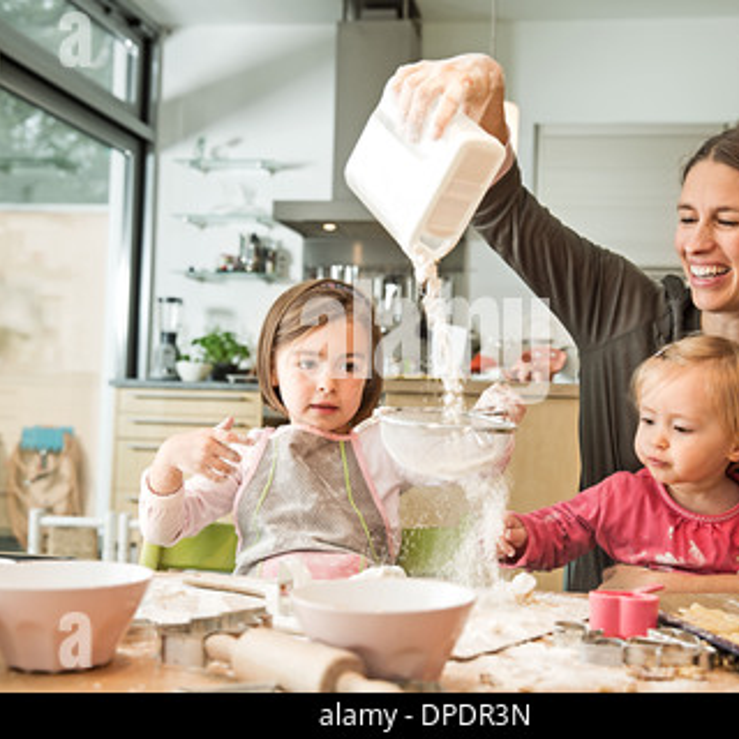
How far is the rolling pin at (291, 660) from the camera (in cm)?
60.9
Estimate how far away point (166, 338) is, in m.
4.773
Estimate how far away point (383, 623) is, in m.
0.625
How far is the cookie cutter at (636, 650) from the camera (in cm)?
72.5
